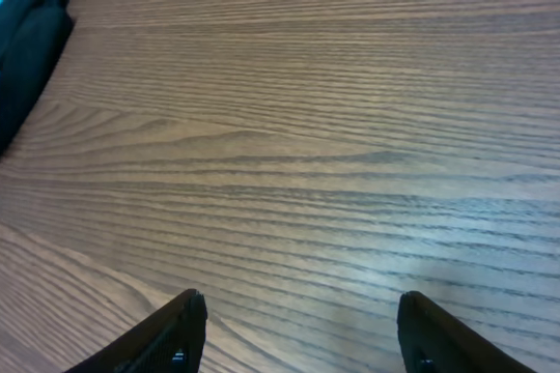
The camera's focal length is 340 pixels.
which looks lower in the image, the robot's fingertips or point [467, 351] point [467, 351]
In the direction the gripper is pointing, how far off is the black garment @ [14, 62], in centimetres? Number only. 30.2
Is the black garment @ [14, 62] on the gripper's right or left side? left
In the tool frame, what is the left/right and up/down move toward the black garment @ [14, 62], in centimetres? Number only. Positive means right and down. (-30.7, -4.3)
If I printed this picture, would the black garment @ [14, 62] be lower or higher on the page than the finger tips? higher
